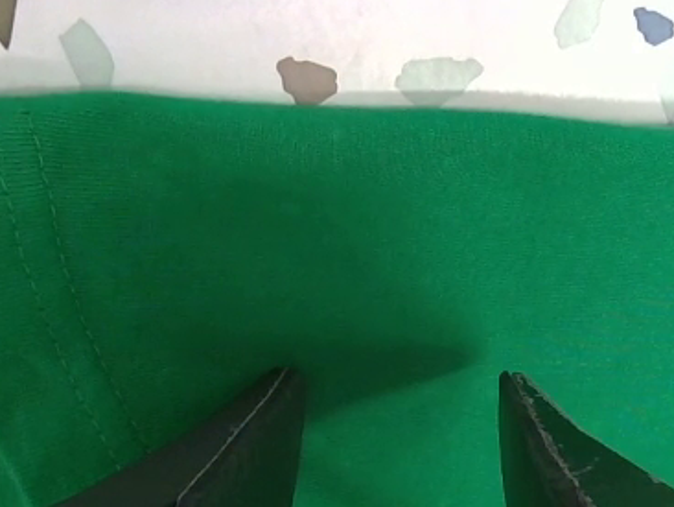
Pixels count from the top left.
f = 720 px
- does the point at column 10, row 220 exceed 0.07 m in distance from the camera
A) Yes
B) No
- A
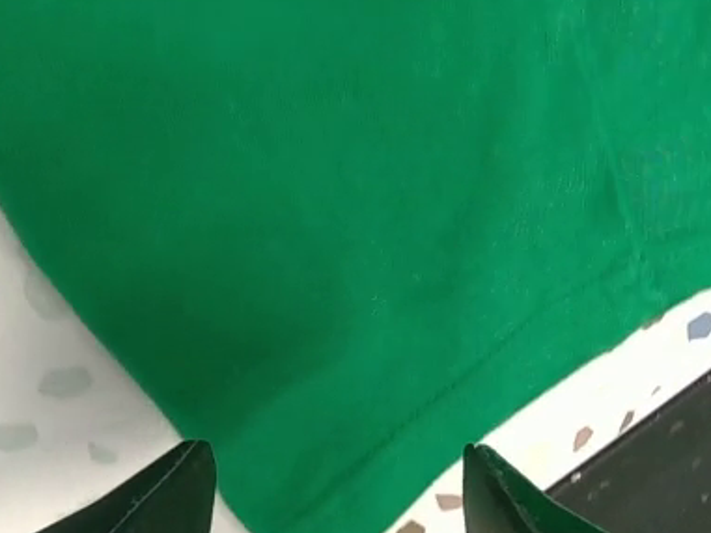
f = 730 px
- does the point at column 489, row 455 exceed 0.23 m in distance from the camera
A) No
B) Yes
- A
